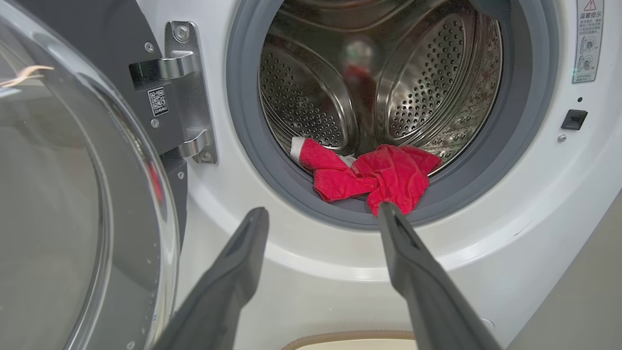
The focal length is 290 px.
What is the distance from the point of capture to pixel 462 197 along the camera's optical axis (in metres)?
0.319

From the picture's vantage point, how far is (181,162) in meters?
0.260

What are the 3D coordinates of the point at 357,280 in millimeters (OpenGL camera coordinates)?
(60, -137, -374)

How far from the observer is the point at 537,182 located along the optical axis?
306 mm

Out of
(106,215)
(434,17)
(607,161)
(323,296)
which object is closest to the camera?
(106,215)

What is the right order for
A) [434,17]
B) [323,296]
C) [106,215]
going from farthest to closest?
[434,17], [323,296], [106,215]

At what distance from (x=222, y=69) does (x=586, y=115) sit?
1.174 ft

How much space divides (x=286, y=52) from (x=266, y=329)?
0.458 meters

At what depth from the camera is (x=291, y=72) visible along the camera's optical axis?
0.535m

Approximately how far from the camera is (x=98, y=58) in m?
0.168

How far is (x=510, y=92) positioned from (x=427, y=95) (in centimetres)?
28.5

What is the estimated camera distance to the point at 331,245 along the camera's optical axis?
14.45 inches

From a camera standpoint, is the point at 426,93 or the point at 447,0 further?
the point at 426,93

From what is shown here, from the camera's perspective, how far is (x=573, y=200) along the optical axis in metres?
0.296

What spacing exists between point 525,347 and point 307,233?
1.581 feet

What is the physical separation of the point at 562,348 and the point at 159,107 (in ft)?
2.418

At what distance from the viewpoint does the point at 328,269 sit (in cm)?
37.7

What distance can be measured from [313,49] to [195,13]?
31.6cm

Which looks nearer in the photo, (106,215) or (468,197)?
(106,215)

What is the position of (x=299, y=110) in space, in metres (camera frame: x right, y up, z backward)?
(-0.023, 0.129, -0.571)

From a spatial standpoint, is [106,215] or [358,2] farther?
[358,2]

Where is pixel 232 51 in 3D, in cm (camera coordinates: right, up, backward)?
(-6.7, 10.5, -24.3)

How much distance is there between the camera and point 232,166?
307mm
